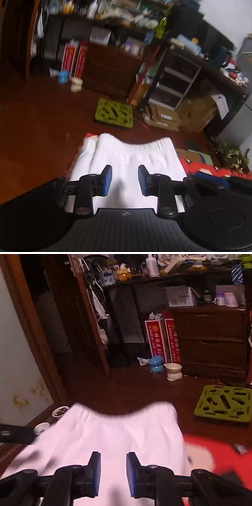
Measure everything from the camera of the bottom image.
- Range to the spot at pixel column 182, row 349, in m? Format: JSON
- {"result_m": 1.458}
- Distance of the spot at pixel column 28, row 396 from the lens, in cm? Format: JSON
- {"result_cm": 128.1}
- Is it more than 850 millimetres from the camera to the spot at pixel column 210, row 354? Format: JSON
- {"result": true}
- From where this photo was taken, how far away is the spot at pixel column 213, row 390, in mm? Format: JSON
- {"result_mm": 1151}
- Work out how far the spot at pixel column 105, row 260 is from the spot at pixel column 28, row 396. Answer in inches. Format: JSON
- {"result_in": 52.1}
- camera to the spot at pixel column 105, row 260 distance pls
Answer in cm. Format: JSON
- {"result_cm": 170.3}
